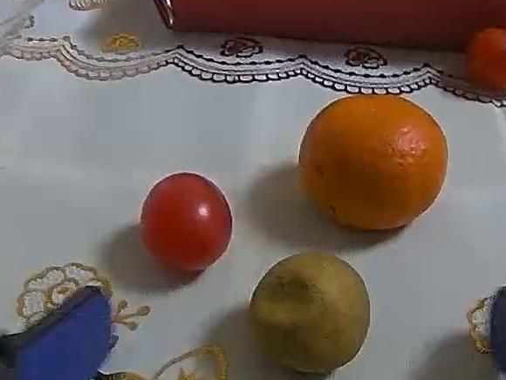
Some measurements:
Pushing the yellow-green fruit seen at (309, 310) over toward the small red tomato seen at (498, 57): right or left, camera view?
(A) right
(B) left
A
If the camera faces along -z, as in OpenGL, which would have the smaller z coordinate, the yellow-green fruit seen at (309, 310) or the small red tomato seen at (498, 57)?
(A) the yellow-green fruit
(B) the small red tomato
B
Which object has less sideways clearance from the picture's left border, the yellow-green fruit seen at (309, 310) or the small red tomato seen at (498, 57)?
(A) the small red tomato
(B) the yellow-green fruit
B
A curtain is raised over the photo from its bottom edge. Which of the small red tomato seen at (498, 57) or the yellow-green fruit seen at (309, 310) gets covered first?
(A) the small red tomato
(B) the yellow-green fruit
B
